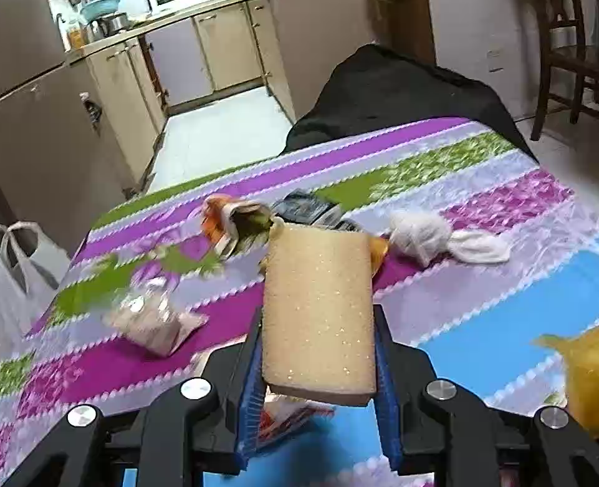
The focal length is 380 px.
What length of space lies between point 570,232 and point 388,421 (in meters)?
0.30

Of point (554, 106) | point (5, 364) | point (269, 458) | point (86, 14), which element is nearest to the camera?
point (269, 458)

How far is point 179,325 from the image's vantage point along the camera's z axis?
0.29 m

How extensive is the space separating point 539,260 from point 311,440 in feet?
0.73

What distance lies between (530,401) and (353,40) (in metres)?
1.65

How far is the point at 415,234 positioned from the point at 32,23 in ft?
3.81

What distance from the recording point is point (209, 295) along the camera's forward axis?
33.5cm

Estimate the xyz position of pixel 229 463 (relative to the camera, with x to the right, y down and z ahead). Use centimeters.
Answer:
(-1.5, 4.6, 6.9)

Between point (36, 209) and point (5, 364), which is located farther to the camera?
point (36, 209)

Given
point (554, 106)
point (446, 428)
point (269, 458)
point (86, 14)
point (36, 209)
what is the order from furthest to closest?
point (86, 14) → point (554, 106) → point (36, 209) → point (269, 458) → point (446, 428)

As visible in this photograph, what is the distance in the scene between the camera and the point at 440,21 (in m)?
1.24

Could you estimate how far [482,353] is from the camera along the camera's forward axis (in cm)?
22.6

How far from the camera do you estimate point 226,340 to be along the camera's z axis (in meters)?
0.29

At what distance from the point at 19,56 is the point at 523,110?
2019mm

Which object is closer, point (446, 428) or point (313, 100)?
point (446, 428)

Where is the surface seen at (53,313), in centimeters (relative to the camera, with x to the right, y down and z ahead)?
(-27.8, 8.4, 36.4)

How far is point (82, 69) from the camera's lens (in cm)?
132.8

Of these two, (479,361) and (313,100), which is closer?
(479,361)

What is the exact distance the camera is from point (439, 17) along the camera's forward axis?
4.023ft

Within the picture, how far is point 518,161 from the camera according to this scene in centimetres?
38.3

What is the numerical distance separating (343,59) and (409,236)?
1.49 metres

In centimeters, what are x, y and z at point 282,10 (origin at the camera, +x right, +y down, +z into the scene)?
(-8.3, -96.1, 137.1)

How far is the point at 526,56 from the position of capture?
54.36 inches
